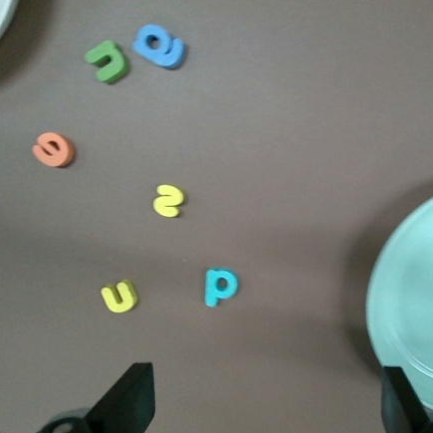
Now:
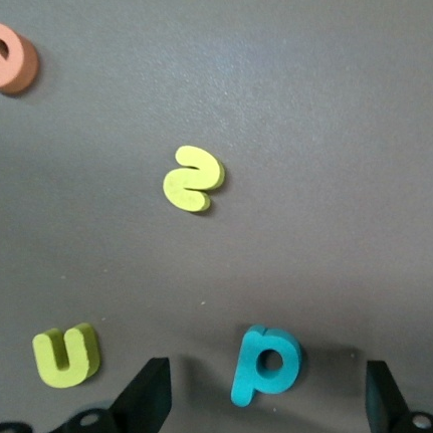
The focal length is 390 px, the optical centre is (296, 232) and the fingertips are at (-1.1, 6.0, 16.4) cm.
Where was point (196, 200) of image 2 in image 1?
[172, 211]
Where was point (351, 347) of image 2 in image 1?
[262, 271]
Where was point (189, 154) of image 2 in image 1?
[164, 189]
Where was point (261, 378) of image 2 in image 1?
[219, 291]
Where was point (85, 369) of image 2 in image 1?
[131, 301]
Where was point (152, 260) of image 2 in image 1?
[154, 243]
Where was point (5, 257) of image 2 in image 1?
[76, 252]
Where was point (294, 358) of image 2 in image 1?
[234, 280]
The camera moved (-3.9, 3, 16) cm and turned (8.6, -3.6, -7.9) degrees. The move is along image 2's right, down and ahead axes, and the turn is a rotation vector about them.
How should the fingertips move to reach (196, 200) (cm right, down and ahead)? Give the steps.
In image 1: (172, 211)
Lens distortion: small
With the camera's turn undone = (172, 211) rotated by (-8.6, 3.6, 7.9) degrees = (198, 254)
Parallax in y = 254 − 200 = 54 px
Pixels from centre = 254 − 232 = 22 px
Depth = (focal length × move down − pixels from centre × move ahead) / parallax = (390 × 3 − 22 × 16) / 54 = (1170 − 352) / 54 = 818 / 54 = 15.1 cm
Right of the camera = (x − centre x) × depth / focal length = (196 − 296) × 15.1 / 390 = -3.9 cm
Down from the camera = (y − centre y) × depth / focal length = (200 − 232) × 15.1 / 390 = -1.2 cm
From the fingertips = (right, down, depth) − fingertips = (-3.9, -1.2, 15.1) − (-1.1, 6.0, 16.4) = (-2.8, -7.2, -1.3) cm
Between the fingers? no
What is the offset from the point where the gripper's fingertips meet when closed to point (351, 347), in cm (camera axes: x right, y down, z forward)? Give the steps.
In image 1: (262, 271)
Lens distortion: small
With the camera's turn undone = (262, 271) rotated by (-8.6, 3.6, 7.9) degrees = (277, 328)
Parallax in x = 277 − 351 = -74 px
Pixels from centre = 277 − 296 = -19 px
Depth = (focal length × move right − pixels from centre × move ahead) / parallax = (390 × (-3.9) − (-19) × 16) / (-74) = (-1521 − (-304)) / (-74) = -1217 / (-74) = 16.4 cm
Right of the camera = (x − centre x) × depth / focal length = (351 − 296) × 16.4 / 390 = 2.3 cm
Down from the camera = (y − centre y) × depth / focal length = (347 − 232) × 16.4 / 390 = 4.8 cm
From the fingertips = (right, down, depth) − fingertips = (2.3, 4.8, 16.4) − (-1.1, 6.0, 16.4) = (3.4, -1.2, 0.0) cm
Between the fingers? maybe
